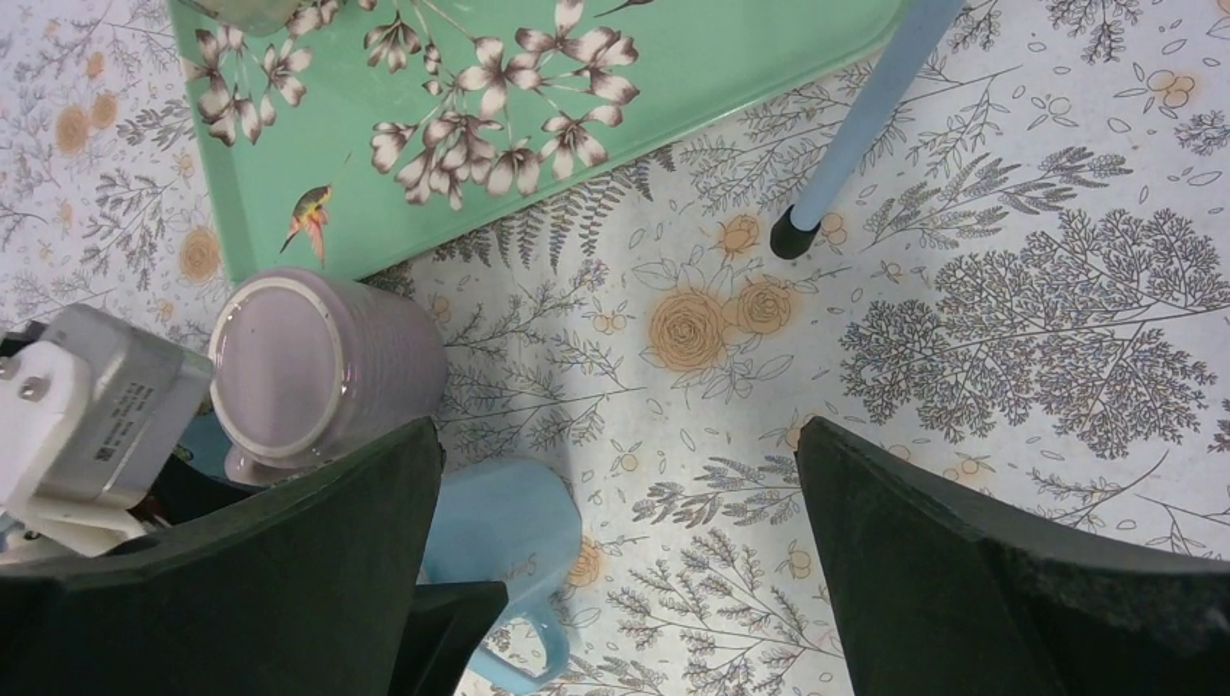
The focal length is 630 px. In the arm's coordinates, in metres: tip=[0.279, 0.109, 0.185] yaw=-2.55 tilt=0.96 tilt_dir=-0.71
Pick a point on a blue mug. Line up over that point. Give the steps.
Blue mug: at (505, 522)
Where the gripper would land: (745, 402)
Error right in the image ≈ -0.101 m
Error up in the image ≈ -0.055 m
Image right, in the arm's axes = (cos(yaw), sin(yaw)) = (cos(-2.55), sin(-2.55)) = (-0.830, -0.558)
Image up, in the arm's axes = (-sin(yaw), cos(yaw)) = (0.558, -0.830)
Move = error right × image right + error up × image up = -0.101 × (-0.830, -0.558) + (-0.055) × (0.558, -0.830) = (0.053, 0.102) m
New position = tip + move = (0.279, 0.109) + (0.053, 0.102) = (0.332, 0.211) m
Length of the move = √(0.053² + 0.102²) = 0.115 m
Already lined up (within 0.02 m)? 0.115 ≥ 0.02, so no
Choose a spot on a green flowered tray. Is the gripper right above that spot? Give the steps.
Green flowered tray: at (412, 115)
Where the gripper would land: (745, 402)
Error right in the image ≈ -0.199 m
Error up in the image ≈ 0.175 m
Image right, in the arm's axes = (cos(yaw), sin(yaw)) = (cos(-2.55), sin(-2.55)) = (-0.830, -0.558)
Image up, in the arm's axes = (-sin(yaw), cos(yaw)) = (0.558, -0.830)
Move = error right × image right + error up × image up = -0.199 × (-0.830, -0.558) + 0.175 × (0.558, -0.830) = (0.263, -0.034) m
New position = tip + move = (0.279, 0.109) + (0.263, -0.034) = (0.542, 0.075) m
Length of the move = √(0.263² + (-0.034)²) = 0.265 m
Lined up (within 0.02 m)? 0.265 ≥ 0.02, so no
